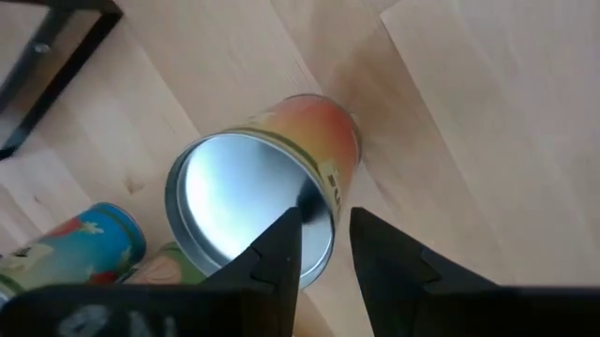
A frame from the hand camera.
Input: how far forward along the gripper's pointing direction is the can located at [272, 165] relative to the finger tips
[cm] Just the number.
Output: 0.7
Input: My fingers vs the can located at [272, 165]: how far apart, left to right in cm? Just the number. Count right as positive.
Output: -2.1
